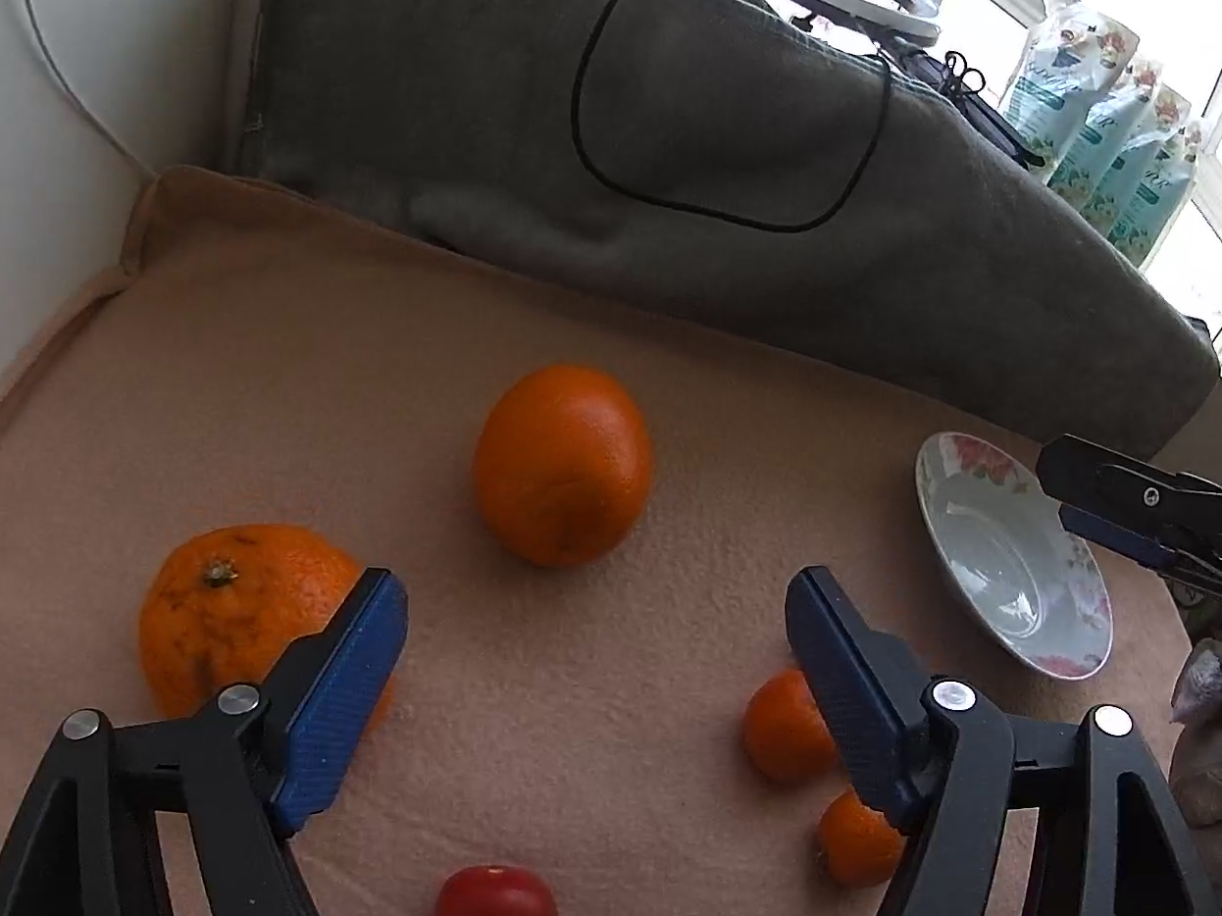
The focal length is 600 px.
With the camera unmoved, the horizontal direction the peach cloth at 297,362 must move in to be centred is right.
To reach the large orange at 237,592, the orange fruit at 564,459 would have to move horizontally in the image, toward the left.
the floral bowl at 1028,579 is the destination; in depth from the camera, the large orange at 237,592 goes farther
To reach the floral bowl at 1028,579, the large orange at 237,592 would have to move horizontally in the image, toward the right.
Vertical direction of the peach cloth at 297,362 from the floral bowl at 1028,579 in the frame: up
the on-screen vertical direction for getting the peach cloth at 297,362 to the large orange at 237,592 is down
